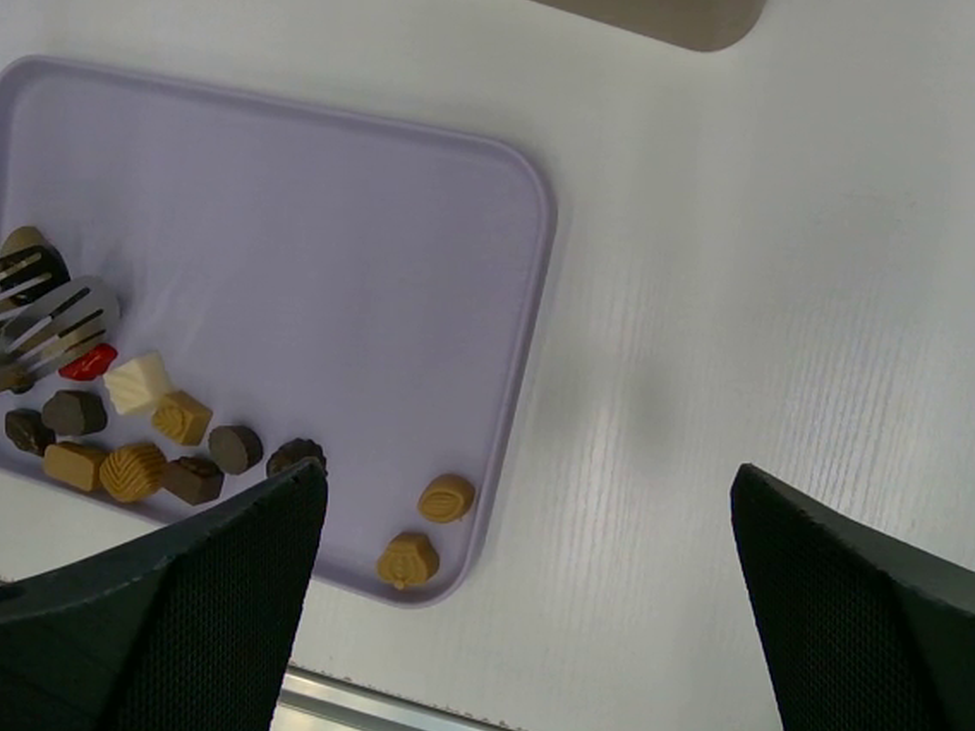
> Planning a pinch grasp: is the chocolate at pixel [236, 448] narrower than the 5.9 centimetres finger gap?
Yes.
